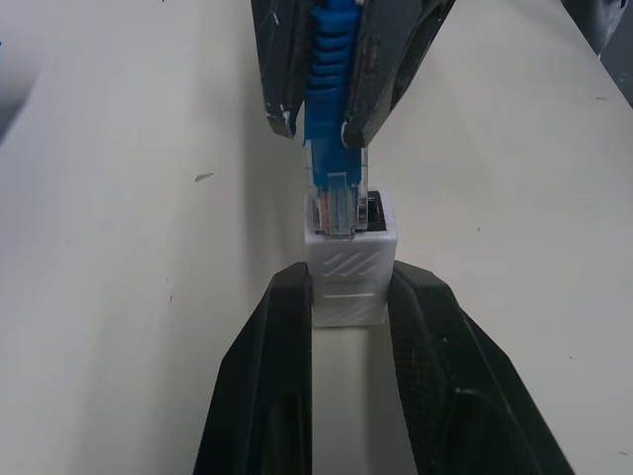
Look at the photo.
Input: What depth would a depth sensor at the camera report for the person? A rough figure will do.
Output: The camera can't see the person from here.
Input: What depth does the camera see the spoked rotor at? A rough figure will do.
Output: I can't see the spoked rotor here.
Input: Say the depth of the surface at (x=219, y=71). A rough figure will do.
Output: The surface at (x=219, y=71) lies at roughly 7 inches from the camera.
